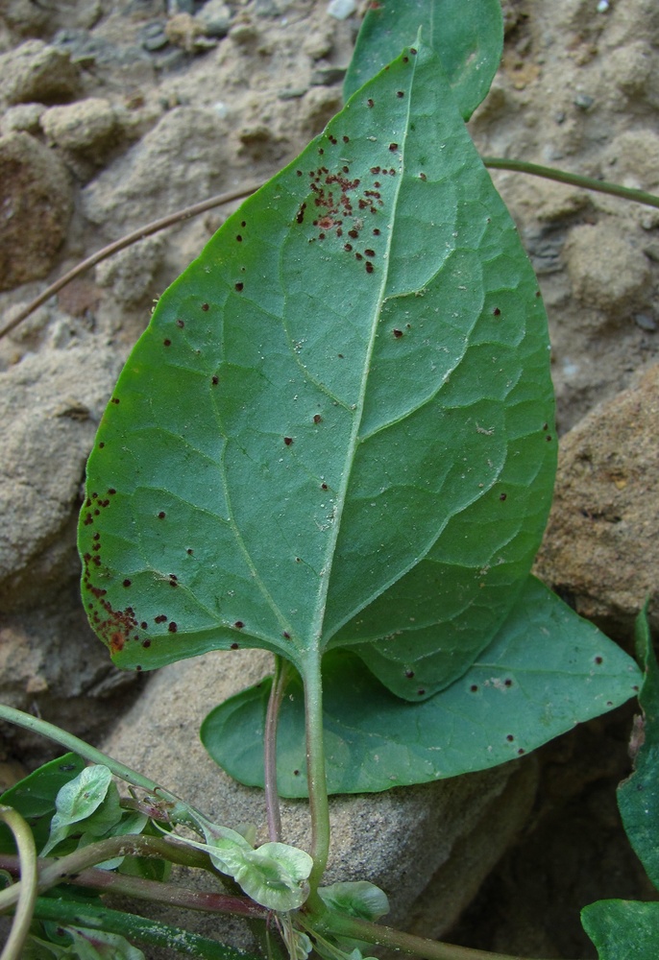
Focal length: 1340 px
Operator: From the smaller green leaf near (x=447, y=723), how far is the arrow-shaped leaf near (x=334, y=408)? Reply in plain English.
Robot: The real-world distance between the smaller green leaf near (x=447, y=723) and the arrow-shaped leaf near (x=334, y=408) is approximately 3.8 centimeters.
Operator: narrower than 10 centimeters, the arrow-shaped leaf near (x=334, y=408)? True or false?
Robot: True
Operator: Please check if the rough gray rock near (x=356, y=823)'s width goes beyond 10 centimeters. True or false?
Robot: False
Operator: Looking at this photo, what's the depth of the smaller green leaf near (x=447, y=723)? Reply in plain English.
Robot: The camera is separated from the smaller green leaf near (x=447, y=723) by 15.0 centimeters.
